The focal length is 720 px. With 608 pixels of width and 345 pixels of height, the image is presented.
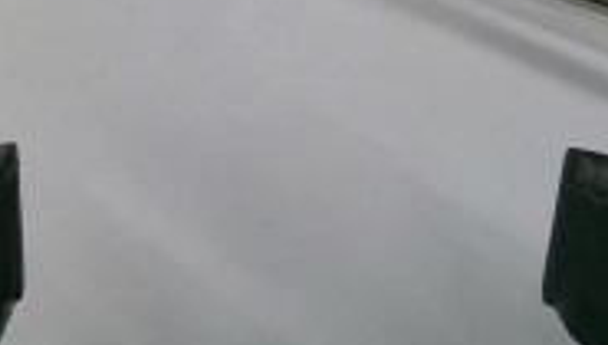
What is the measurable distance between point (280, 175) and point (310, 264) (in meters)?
0.024

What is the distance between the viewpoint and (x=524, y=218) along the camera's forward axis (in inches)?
6.25

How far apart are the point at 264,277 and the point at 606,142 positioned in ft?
0.281

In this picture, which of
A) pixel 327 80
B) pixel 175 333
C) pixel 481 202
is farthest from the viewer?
pixel 327 80

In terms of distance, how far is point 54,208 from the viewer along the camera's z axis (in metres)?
0.158

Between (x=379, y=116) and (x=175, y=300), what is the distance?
67 mm

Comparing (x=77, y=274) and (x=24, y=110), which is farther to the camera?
(x=24, y=110)

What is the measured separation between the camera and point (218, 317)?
0.143 metres

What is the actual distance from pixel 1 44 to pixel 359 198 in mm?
109

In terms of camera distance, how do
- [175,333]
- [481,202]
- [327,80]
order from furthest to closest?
[327,80], [481,202], [175,333]

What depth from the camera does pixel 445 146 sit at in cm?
17.1

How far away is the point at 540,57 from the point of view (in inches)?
7.46

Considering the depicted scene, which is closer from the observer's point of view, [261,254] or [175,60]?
[261,254]

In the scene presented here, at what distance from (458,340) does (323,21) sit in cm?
9.4

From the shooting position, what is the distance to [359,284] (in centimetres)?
14.9

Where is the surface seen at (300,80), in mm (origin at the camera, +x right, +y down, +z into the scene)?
(-1, -24, 184)

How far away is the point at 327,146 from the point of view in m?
0.170

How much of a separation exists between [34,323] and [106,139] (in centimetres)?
4.9

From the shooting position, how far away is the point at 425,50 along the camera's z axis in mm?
191

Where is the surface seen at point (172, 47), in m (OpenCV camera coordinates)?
(-0.036, -0.034, 0.191)

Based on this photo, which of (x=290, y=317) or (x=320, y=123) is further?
(x=320, y=123)

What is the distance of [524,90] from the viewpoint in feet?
0.598

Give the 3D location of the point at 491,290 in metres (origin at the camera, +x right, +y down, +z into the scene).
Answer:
(0.036, 0.023, 0.149)
